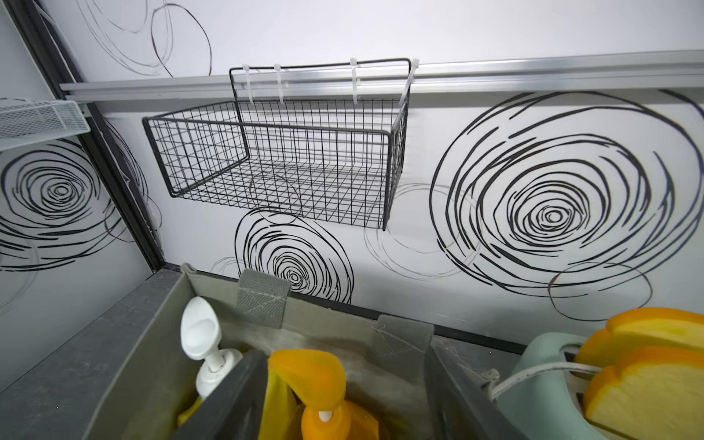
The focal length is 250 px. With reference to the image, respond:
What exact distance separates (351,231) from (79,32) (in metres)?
0.615

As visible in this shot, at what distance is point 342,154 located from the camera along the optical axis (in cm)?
40.3

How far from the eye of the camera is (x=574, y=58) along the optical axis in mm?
250

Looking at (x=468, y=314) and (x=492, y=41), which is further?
(x=468, y=314)

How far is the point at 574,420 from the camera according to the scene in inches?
8.65

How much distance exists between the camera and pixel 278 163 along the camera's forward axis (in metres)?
0.447

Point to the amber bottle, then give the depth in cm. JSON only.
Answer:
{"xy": [308, 374], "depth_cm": 15.2}

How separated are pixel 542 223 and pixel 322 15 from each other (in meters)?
0.418

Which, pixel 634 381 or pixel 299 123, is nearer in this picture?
pixel 634 381

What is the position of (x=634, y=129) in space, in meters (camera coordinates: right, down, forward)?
(0.339, -0.097, 0.287)

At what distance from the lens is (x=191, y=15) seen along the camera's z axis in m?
0.382

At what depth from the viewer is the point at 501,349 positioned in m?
0.454

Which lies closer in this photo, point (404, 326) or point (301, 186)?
point (404, 326)

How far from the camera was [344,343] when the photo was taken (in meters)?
0.188

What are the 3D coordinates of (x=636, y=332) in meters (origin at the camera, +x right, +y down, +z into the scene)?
(0.259, 0.094, 0.218)

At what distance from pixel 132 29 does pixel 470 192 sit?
62.1cm

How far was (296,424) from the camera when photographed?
19.5 cm

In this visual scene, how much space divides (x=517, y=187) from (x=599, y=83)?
13.6cm
